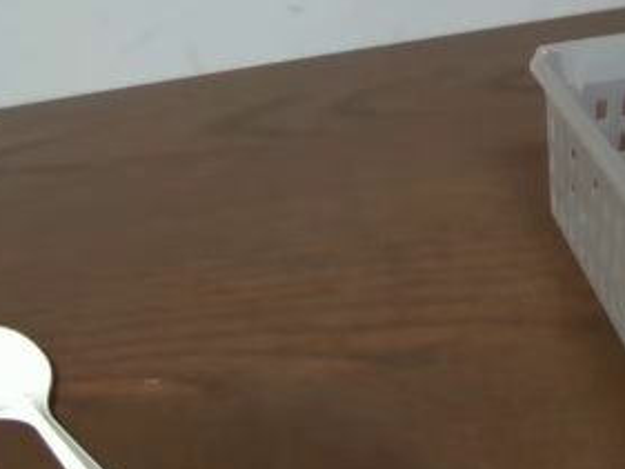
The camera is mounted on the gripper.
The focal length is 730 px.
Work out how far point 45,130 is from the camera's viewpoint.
54.7 cm.
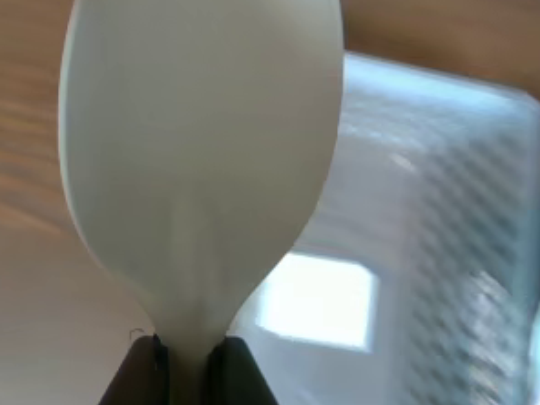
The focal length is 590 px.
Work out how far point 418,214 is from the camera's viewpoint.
37.6 cm.
